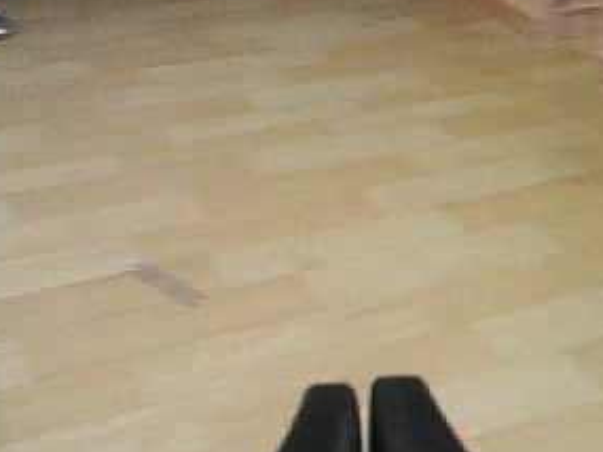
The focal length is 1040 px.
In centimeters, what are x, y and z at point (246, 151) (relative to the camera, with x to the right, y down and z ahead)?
(-11.8, -16.2, 226.7)

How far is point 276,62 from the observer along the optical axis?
2748 millimetres

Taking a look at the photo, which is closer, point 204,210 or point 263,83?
point 204,210

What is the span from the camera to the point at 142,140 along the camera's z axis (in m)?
2.307

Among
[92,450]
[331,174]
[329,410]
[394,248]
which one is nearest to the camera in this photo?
[329,410]

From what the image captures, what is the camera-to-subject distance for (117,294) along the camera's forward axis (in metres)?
1.794

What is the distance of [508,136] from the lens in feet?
7.683

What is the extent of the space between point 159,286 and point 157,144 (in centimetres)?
55.7

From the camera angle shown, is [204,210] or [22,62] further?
[22,62]

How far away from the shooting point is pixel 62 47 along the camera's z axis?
2780 millimetres

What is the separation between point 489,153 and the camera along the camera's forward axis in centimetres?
227.0

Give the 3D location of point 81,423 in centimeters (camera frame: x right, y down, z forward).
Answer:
(-30.8, 27.8, 151.3)

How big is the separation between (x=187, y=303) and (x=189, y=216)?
0.976 ft

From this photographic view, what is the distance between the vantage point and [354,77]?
105.09 inches

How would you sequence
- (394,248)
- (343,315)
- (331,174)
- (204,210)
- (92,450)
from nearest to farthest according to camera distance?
(92,450) → (343,315) → (394,248) → (204,210) → (331,174)

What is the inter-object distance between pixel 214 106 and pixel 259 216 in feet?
1.718

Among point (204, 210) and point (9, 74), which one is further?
point (9, 74)

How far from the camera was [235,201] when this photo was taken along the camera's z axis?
6.842ft

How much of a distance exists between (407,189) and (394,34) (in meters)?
0.936

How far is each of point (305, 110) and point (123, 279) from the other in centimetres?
79.8

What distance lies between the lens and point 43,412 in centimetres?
153.6

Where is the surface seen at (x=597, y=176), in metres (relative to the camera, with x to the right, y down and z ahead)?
(0.621, -0.104, 2.172)

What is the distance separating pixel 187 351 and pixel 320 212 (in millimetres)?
503
